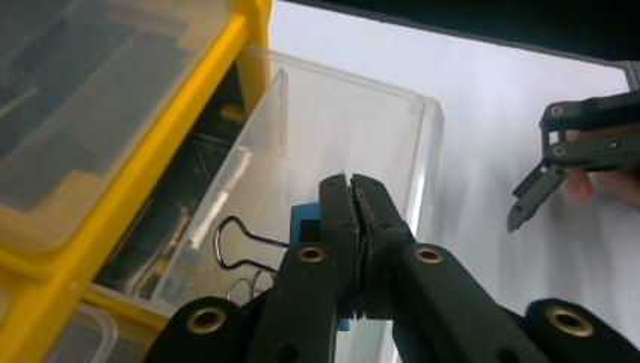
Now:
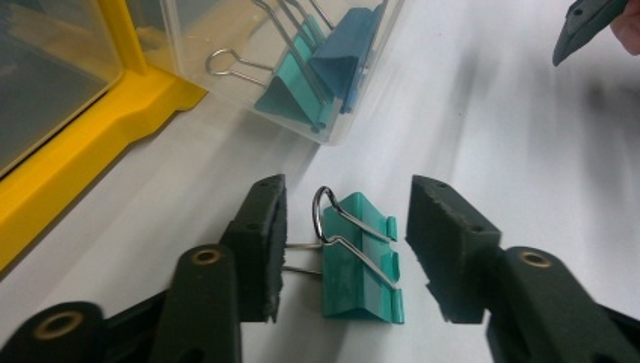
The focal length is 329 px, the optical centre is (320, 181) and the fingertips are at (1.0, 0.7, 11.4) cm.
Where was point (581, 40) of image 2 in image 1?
[529, 209]
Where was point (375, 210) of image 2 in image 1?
out of view
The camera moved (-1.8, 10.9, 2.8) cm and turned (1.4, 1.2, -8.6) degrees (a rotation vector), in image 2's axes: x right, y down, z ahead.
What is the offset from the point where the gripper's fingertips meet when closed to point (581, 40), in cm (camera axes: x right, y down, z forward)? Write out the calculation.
Same point in image 1: (529, 209)
Lens distortion: small
Without the rotation = (529, 209) rotated by (-1.4, -1.2, 8.6) degrees = (513, 247)
Disparity in y = 247 - 40 = 207 px
Pixels from centre = 247 - 181 = 66 px
Depth = (focal length * move down - pixels from centre * move ahead) / disparity = (329 * 10.9 - 66 * 2.8) / 207 = (3586.1 - 184.8) / 207 = 3401.3 / 207 = 16.4 cm
Right of the camera ≈ 13.2 cm
Down from the camera ≈ -7.1 cm
From the fingertips = (right, down, depth) - fingertips = (13.2, -7.1, 16.4) - (1.0, 0.7, 11.4) = (12.2, -7.8, 5.0) cm
Between the fingers? no
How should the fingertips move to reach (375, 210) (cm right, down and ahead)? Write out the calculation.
Same point in image 1: out of view, so can't triangulate
Estimated depth ≈ 13.1 cm
Right of the camera = (x - centre x) * depth / focal length = (375 - 320) * 13.1 / 329 = 2.2 cm
Down from the camera = (y - centre y) * depth / focal length = (210 - 181) * 13.1 / 329 = 1.2 cm
From the fingertips = (right, down, depth) - fingertips = (2.2, 1.2, 13.1) - (1.0, 0.7, 11.4) = (1.2, 0.5, 1.7) cm
Between the fingers? no
